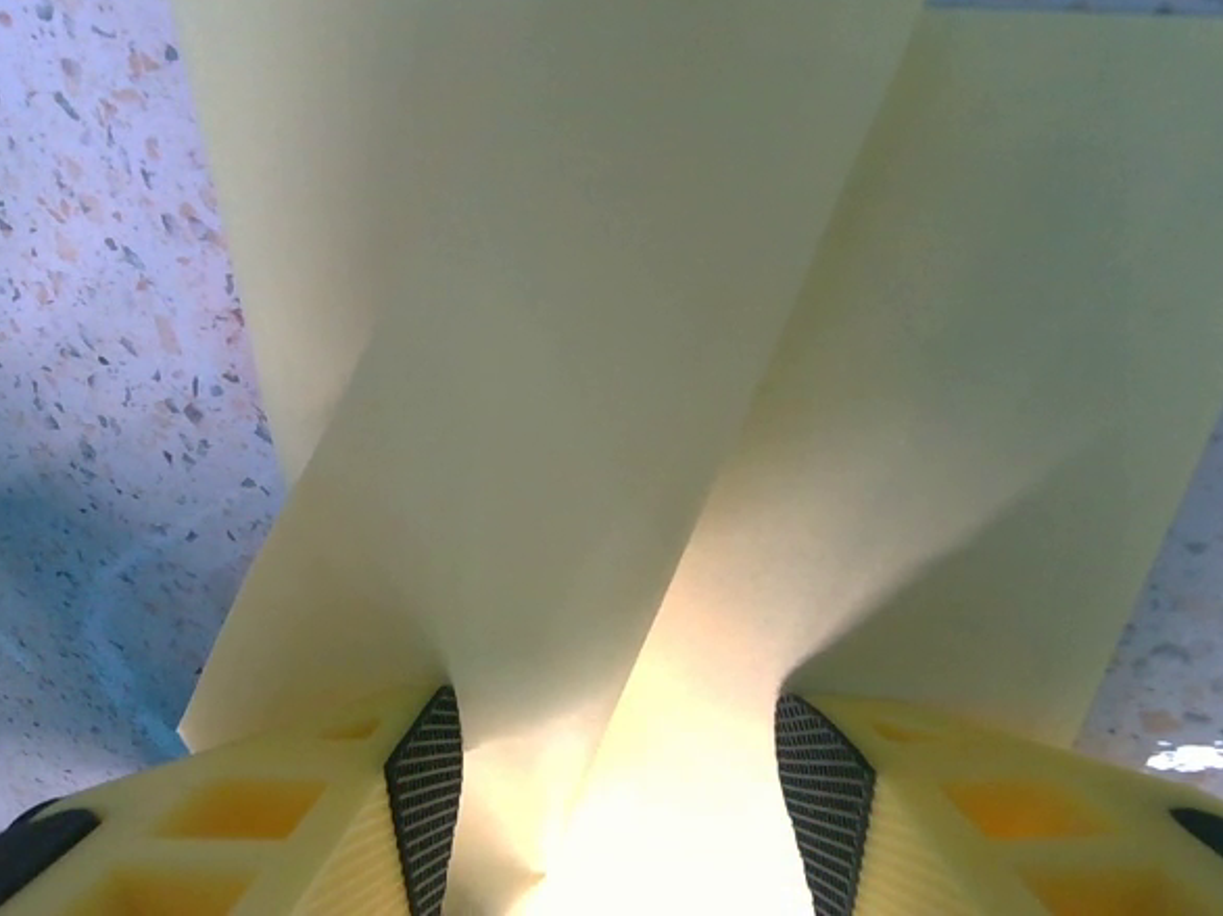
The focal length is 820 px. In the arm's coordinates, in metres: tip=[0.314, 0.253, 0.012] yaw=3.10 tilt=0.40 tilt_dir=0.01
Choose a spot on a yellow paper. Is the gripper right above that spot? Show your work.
Yellow paper: at (574, 184)
Going straight down, the gripper lands at: (642, 701)
Error right in the picture ≈ -0.006 m
Error up in the picture ≈ 0.059 m
Picture right, in the arm's axes = (cos(yaw), sin(yaw)) = (cos(3.10), sin(3.10)) = (-0.999, 0.042)
Picture up, in the arm's axes = (-sin(yaw), cos(yaw)) = (-0.042, -0.999)
Move = error right * picture right + error up * picture up = -0.006 * (-0.999, 0.042) + 0.059 * (-0.042, -0.999) = (0.004, -0.059) m
Target = tip + move = (0.314, 0.253) + (0.004, -0.059) = (0.318, 0.194) m
Distance to move = sqrt(0.004^2 + (-0.059)^2) = 0.059 m
Lined up (within 0.02 m)? 0.059 >= 0.02, so no
